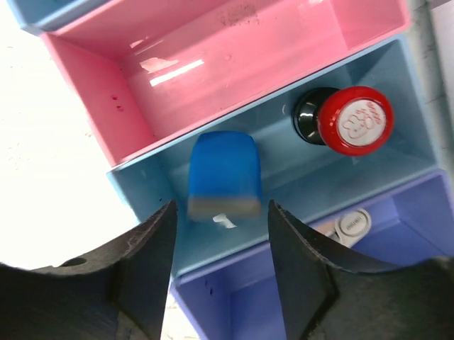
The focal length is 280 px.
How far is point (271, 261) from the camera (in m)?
0.243
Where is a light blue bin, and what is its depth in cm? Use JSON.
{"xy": [314, 180], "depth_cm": 20.2}
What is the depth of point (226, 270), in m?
0.244
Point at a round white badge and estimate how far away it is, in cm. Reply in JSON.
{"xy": [362, 120], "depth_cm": 13.6}
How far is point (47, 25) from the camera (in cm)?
13.4
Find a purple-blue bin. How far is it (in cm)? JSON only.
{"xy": [228, 297], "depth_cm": 23.5}
